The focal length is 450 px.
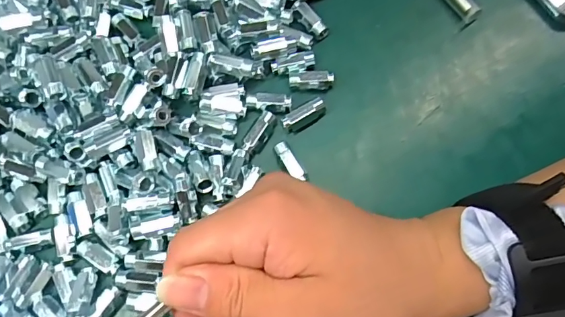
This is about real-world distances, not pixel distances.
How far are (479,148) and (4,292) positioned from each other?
285 mm

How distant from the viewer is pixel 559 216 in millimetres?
187

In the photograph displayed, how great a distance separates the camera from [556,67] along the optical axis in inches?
10.70

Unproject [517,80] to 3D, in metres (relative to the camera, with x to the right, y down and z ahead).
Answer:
(0.142, -0.047, 0.271)

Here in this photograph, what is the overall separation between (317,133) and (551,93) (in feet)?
0.47

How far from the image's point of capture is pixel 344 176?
0.27 metres

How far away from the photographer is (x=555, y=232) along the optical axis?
184 mm

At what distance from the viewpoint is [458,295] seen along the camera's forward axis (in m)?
0.19

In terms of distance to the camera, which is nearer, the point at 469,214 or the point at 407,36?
the point at 469,214

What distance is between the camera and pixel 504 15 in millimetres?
282

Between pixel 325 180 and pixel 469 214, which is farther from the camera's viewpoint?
pixel 325 180

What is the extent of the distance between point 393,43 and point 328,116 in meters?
0.06

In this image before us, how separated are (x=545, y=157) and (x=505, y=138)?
0.083 ft

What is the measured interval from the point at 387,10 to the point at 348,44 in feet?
0.12

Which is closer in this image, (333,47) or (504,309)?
(504,309)

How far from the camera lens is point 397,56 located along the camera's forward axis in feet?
0.93

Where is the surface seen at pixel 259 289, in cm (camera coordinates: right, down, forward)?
(-0.9, 5.3, 18.1)

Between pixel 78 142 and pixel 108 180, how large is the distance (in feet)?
0.09

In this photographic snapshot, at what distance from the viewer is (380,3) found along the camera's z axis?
29.5cm

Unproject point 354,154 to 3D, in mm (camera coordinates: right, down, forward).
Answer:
(43, -3, 273)

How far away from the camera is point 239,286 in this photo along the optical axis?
0.18 m
